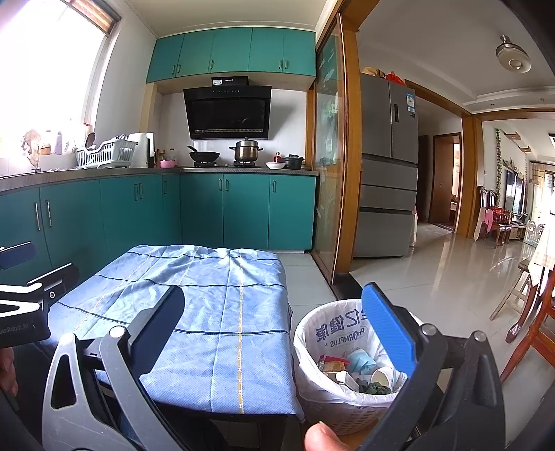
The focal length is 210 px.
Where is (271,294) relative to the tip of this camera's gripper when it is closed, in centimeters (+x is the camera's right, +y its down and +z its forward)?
(-0.9, 11.4, 32.0)

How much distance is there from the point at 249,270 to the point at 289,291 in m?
0.893

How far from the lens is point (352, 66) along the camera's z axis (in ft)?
4.013

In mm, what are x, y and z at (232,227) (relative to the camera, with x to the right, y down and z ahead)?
(-389, 18, 1932)

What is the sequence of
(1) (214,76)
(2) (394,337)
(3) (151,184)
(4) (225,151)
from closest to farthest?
(2) (394,337) → (3) (151,184) → (1) (214,76) → (4) (225,151)

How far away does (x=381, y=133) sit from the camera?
5.408 feet

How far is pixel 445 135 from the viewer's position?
3.107 metres

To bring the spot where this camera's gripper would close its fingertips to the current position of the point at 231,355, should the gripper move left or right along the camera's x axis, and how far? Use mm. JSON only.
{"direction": "left", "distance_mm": 65}

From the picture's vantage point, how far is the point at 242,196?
73.76 inches

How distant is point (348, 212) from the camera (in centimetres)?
145.9

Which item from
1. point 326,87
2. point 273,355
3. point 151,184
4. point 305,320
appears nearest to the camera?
point 273,355

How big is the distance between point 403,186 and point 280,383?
206.2 centimetres

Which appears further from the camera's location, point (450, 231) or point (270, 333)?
point (450, 231)

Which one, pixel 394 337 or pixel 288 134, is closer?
pixel 394 337

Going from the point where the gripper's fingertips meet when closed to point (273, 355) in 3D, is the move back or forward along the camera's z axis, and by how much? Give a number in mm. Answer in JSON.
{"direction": "forward", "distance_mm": 145}

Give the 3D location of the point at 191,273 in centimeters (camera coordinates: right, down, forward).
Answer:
(-21.6, 12.7, 52.0)

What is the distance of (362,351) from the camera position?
40.6 centimetres

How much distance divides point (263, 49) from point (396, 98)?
1.411 metres

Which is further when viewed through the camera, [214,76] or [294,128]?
[294,128]

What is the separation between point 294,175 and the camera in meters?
1.864

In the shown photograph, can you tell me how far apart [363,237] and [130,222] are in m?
1.850

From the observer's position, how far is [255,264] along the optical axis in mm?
589

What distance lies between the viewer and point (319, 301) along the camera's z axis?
126.3cm

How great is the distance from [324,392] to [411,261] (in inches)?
84.08

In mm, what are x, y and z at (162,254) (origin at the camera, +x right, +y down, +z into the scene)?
(-358, 95, 610)

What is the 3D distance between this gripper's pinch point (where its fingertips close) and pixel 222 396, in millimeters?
198

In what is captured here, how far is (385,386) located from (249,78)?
8.049ft
